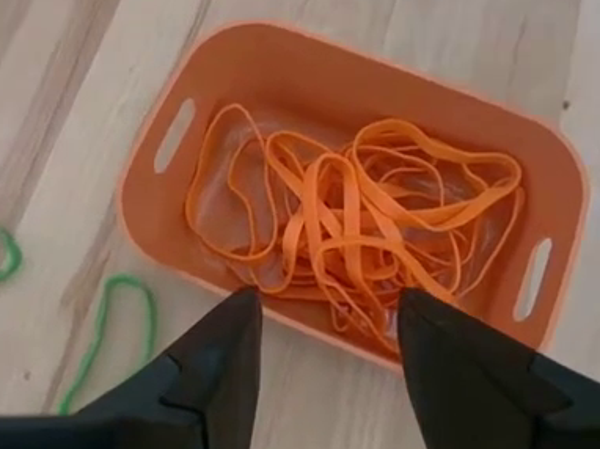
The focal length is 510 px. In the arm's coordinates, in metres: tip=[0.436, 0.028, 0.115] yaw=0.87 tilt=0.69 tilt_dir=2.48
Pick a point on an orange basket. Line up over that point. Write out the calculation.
Orange basket: pixel (358, 189)
Going straight down, the gripper lands at: (314, 355)
Gap right in the picture ≈ 0.018 m
Gap up in the picture ≈ 0.061 m
Picture right, in the arm's axes = (cos(yaw), sin(yaw)) = (cos(0.87), sin(0.87)) = (0.645, 0.764)
Picture up, in the arm's axes = (-sin(yaw), cos(yaw)) = (-0.764, 0.645)
Move = gap right × picture right + gap up × picture up = 0.018 × (0.645, 0.764) + 0.061 × (-0.764, 0.645) = (-0.035, 0.053) m
Target = tip + move = (0.436, 0.028) + (-0.035, 0.053) = (0.401, 0.081) m
Length of the move = √((-0.035)² + 0.053²) = 0.064 m
Lined up before the move (within 0.02 m)? 0.064 ≥ 0.02, so no
